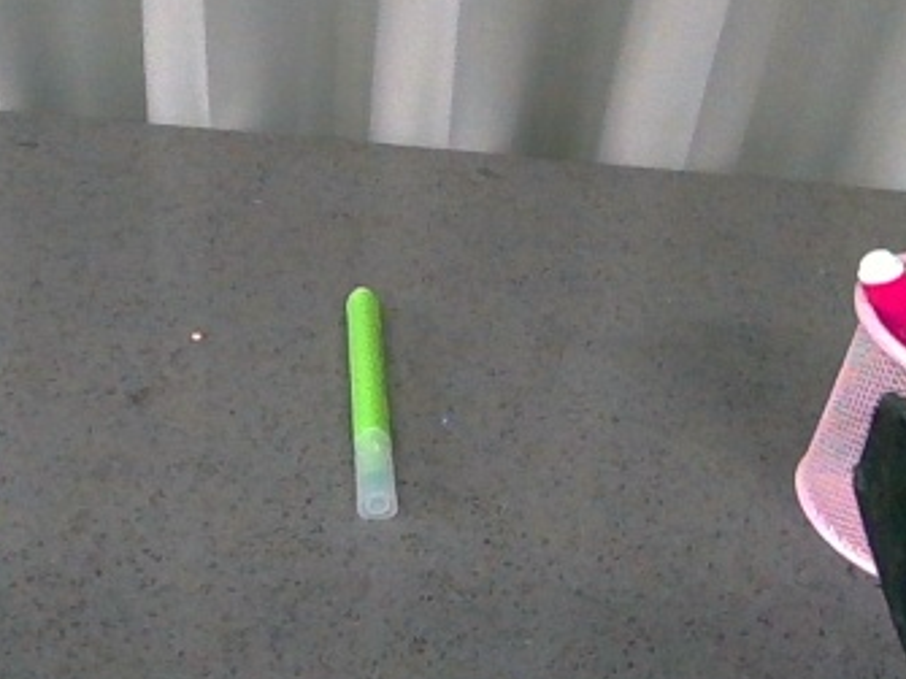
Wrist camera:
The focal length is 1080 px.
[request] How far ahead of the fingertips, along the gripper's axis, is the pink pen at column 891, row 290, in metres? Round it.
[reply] Roughly 0.25 metres
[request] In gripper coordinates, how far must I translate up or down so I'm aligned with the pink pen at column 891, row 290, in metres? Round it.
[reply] 0.15 metres down
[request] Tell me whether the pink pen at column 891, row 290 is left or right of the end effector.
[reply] Right
